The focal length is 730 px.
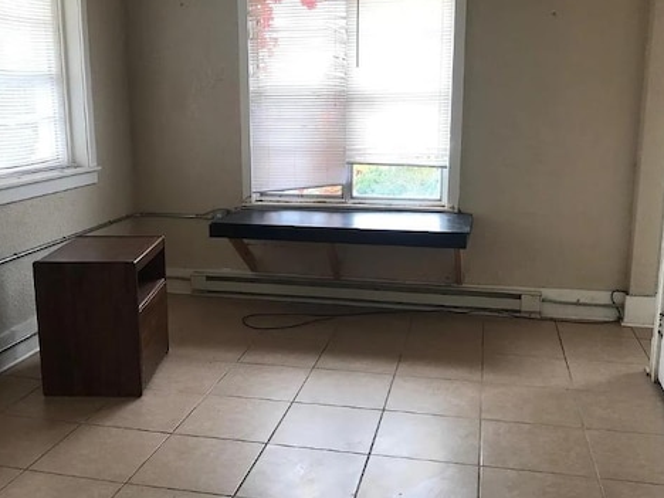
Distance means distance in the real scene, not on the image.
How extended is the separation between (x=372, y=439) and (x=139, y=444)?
93cm

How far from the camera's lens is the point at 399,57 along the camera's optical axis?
14.3ft

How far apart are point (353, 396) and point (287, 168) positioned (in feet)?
5.92

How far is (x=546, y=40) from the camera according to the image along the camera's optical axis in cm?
417

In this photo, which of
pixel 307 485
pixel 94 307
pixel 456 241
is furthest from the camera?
pixel 456 241

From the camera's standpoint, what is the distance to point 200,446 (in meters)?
2.86

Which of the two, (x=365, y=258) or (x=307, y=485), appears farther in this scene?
(x=365, y=258)

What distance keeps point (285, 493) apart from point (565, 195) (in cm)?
263

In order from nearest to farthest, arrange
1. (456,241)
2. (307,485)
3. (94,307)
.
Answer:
1. (307,485)
2. (94,307)
3. (456,241)

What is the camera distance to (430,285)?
15.1ft

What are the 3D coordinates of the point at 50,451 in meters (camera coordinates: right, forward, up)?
(-1.10, 2.80, -0.79)

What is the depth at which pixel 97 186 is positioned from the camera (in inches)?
173

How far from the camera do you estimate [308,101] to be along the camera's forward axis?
4527mm

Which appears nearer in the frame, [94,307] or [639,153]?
[94,307]

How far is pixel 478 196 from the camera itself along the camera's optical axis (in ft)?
14.5

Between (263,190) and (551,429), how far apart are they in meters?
2.41

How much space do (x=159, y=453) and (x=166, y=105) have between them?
2631 mm

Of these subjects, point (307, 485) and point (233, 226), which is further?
point (233, 226)

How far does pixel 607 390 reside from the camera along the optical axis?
11.3 feet

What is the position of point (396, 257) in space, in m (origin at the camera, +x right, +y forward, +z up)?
(0.40, 4.61, -0.05)

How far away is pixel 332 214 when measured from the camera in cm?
450

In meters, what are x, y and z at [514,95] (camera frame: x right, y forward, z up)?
(1.05, 4.27, 0.88)

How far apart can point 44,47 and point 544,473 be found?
332 centimetres
